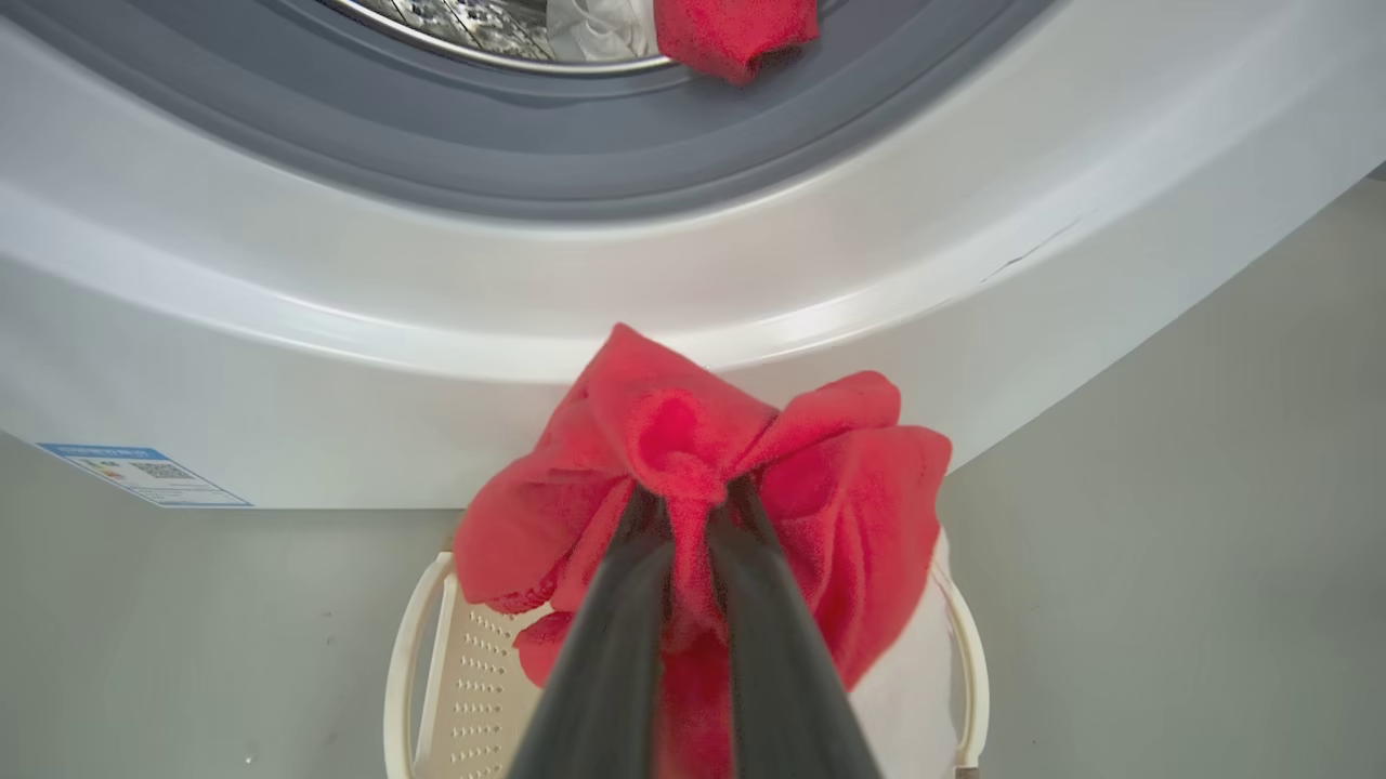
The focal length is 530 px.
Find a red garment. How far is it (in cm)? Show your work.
Pixel: (715, 34)
Endpoints: (657, 42), (805, 42)
Span in the image = 805 - 657 = 148 px
True span: about 5.3 cm
Depth = focal length * true span / span in the image = 530 * 5.3 / 148 = 19.0 cm
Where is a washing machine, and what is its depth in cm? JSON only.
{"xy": [349, 207], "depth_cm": 17.8}
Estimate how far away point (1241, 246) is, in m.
0.189
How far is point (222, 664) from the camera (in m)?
0.345
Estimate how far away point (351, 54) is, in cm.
18.7
